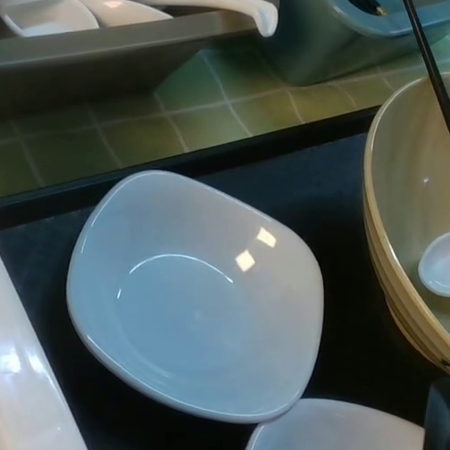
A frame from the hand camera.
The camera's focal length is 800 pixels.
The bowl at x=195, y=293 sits 42.2 centimeters from the camera.
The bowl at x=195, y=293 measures 12.9 centimeters across.
